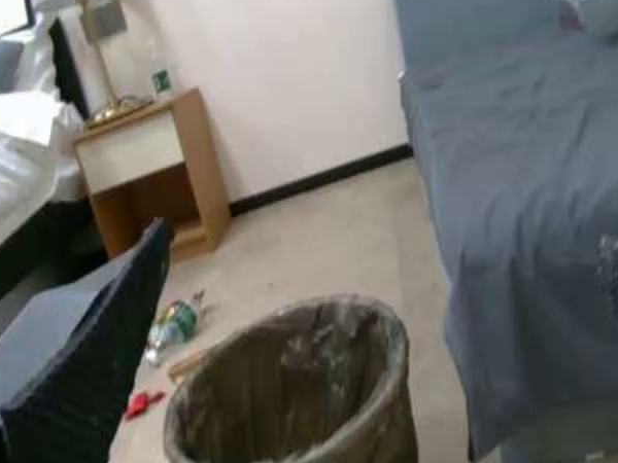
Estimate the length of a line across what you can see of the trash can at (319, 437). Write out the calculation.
Physical size ≈ 22.5 cm
Edge pixels: (165, 450), (414, 430)
Size in the image = sqrt((414 - 165)^2 + (450 - 430)^2) = 250 px
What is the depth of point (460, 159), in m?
0.73
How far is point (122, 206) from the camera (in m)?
1.89
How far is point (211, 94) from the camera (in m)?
1.94
